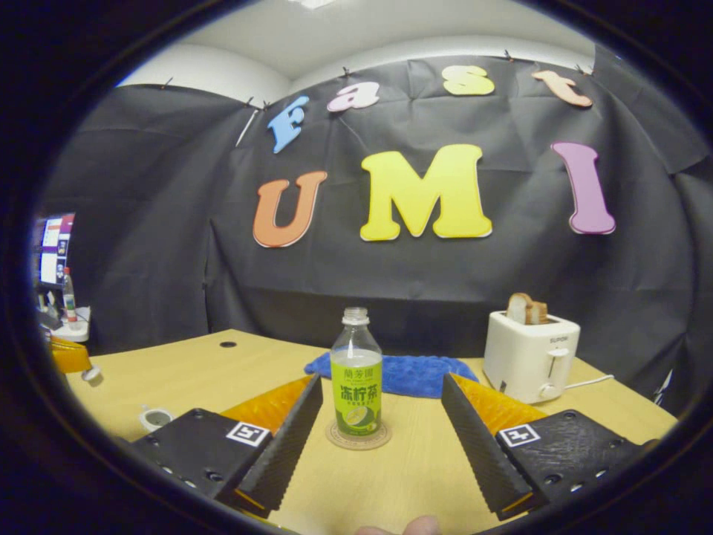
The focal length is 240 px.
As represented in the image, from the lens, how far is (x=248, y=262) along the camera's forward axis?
853mm

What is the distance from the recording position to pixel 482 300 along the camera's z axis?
0.504m

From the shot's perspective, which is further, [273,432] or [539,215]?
[539,215]

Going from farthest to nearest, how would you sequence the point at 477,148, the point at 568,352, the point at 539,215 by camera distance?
the point at 477,148, the point at 539,215, the point at 568,352

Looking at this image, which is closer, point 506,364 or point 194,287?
point 506,364

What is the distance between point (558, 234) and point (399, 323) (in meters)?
0.482

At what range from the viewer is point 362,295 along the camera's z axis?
0.635m

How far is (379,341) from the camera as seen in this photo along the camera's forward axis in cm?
62.5

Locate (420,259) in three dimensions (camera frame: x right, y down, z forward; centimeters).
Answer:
(16.1, -2.3, 58.5)

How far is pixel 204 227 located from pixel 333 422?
1.105 m

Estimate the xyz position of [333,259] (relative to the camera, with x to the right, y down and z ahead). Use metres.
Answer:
(-0.066, -0.026, 0.688)

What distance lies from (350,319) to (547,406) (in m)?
0.381

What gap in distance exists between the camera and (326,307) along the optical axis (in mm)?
683

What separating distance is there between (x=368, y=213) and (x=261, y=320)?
1.862ft

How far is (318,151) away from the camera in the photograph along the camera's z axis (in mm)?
812

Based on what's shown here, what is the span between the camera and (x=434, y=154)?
0.602 meters

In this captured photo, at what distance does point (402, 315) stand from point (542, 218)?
17.89 inches

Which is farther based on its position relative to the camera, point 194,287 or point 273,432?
point 194,287

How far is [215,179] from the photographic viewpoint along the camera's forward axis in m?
1.030

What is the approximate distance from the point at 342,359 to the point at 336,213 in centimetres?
55.7

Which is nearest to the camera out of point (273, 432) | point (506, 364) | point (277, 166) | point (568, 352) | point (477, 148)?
point (273, 432)

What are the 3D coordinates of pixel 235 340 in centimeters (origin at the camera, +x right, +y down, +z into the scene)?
(-40.7, 26.6, 68.1)

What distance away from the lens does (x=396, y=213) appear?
636 millimetres
